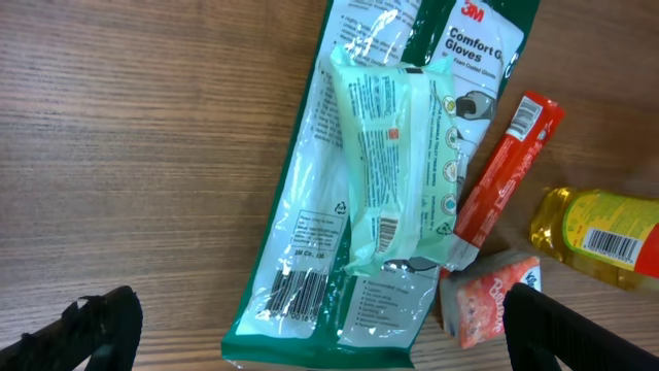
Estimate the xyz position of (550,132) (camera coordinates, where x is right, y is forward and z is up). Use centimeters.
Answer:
(16.2, 24.5, 4.0)

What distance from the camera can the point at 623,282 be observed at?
0.218 metres

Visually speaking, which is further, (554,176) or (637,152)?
(637,152)

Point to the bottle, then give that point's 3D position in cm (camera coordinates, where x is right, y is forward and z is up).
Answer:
(592, 233), at (18.1, 22.9, -3.3)

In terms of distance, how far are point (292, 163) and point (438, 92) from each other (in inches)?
3.61

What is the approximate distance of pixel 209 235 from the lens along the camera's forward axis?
20.1cm

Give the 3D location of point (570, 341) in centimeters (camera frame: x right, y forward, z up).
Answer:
(4.7, 6.5, -3.0)

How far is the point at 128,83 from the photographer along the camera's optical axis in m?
0.178

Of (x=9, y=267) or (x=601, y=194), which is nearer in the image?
(x=9, y=267)

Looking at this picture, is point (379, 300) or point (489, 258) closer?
point (379, 300)

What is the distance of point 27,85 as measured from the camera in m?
0.165

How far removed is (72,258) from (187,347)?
8.4 cm

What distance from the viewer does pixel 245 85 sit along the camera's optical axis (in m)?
0.195

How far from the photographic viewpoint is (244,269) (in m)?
0.210

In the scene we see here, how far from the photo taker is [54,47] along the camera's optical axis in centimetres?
16.7

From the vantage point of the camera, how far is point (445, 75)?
0.194 meters

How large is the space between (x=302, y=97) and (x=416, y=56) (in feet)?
0.248

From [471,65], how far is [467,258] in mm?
133
